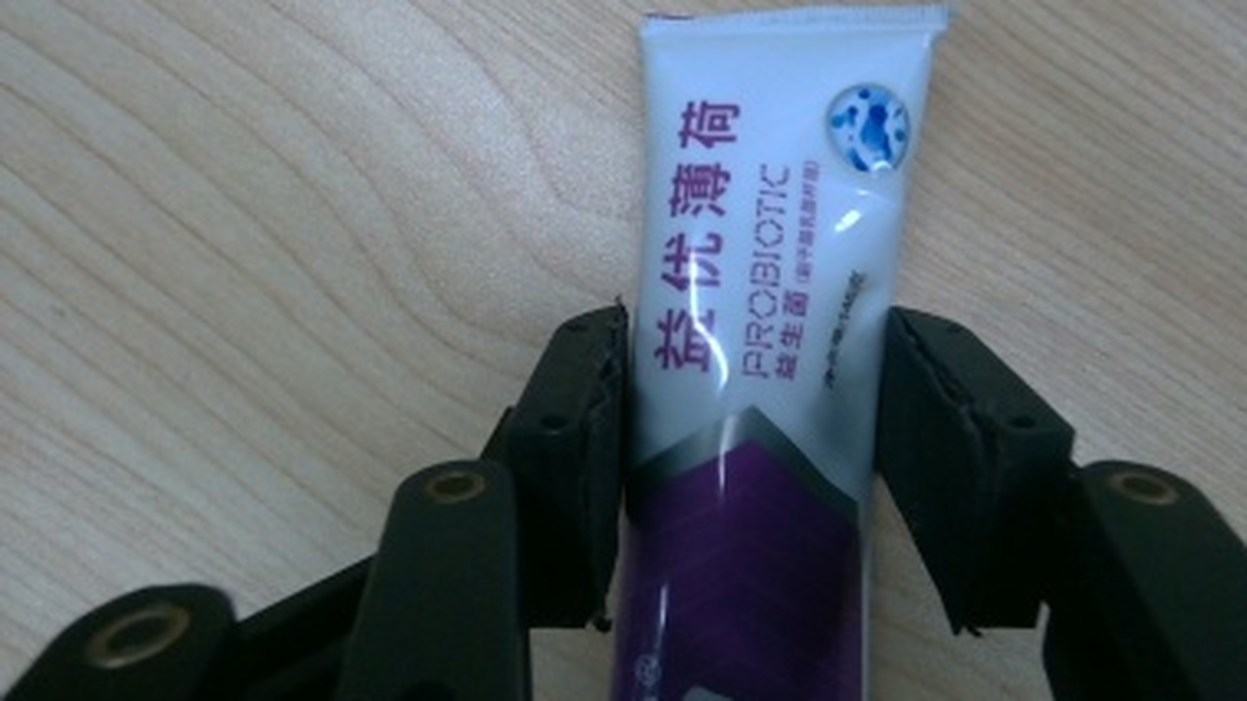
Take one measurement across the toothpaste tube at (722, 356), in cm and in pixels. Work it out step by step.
True size ≈ 3.1 cm
Opposite edges: (635, 353), (881, 364)
Size in pixels = √((881 − 635)² + (364 − 353)²) = 246 px
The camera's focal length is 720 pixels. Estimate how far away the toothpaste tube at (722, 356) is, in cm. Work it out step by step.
Distance = focal length × true size / size in pixels = 720 × 3.1 / 246 = 9.1 cm
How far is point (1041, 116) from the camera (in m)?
0.116
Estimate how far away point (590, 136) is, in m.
0.116
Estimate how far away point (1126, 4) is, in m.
0.118
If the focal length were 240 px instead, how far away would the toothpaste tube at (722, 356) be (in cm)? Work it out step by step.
Distance = focal length × true size / size in pixels = 240 × 3.1 / 246 = 3.0 cm
